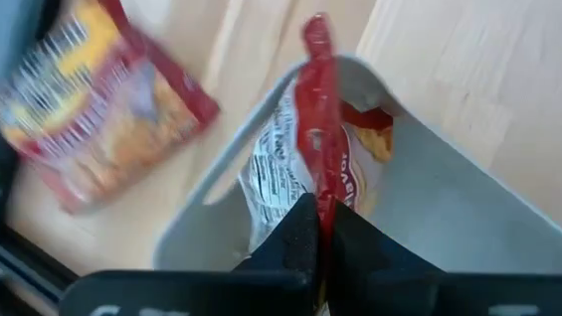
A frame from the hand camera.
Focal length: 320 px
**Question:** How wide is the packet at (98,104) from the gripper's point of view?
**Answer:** 12.7 centimeters

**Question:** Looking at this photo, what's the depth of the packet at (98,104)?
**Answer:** 22.0 centimeters

